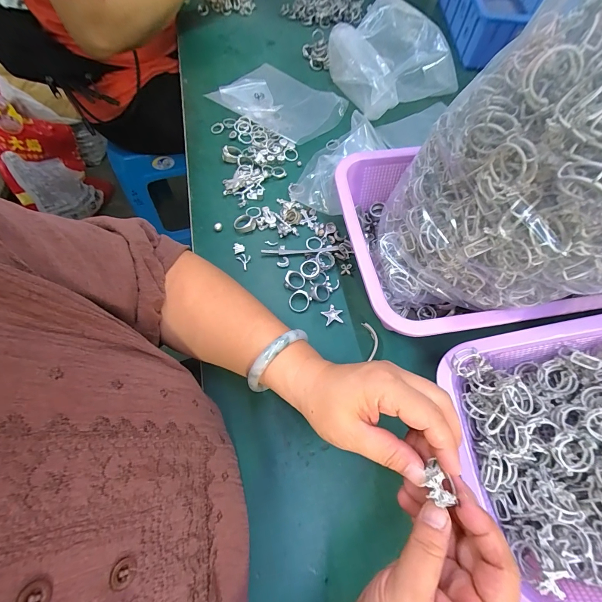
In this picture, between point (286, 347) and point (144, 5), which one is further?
point (144, 5)

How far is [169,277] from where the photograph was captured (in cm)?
27.7

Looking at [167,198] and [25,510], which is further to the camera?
[167,198]

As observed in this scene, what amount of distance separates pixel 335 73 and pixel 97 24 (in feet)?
1.228

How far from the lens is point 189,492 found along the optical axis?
0.648 feet

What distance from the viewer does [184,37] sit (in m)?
0.543

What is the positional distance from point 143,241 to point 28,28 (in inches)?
24.64

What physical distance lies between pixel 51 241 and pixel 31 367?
0.084 metres

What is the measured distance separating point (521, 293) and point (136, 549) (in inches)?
12.08

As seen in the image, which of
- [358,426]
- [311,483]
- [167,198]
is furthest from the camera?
[167,198]

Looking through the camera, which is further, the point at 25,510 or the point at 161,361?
the point at 161,361

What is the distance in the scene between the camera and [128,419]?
0.182 meters

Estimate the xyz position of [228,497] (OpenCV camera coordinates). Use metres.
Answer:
(-0.055, 0.150, 0.232)

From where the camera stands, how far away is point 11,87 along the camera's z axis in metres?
0.995

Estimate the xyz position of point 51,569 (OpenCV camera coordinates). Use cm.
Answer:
(-11.1, 12.0, 13.6)

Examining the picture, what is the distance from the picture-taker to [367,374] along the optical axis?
0.692 feet

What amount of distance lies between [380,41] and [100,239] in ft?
1.805

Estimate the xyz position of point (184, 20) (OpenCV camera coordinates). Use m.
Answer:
(-0.226, -0.543, 0.591)

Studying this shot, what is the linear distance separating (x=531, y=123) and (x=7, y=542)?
12.93 inches

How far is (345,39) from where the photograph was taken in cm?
46.2

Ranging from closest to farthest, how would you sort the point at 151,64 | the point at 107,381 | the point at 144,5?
the point at 107,381 → the point at 144,5 → the point at 151,64

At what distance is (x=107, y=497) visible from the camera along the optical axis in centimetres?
16.0

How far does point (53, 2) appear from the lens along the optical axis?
0.430m
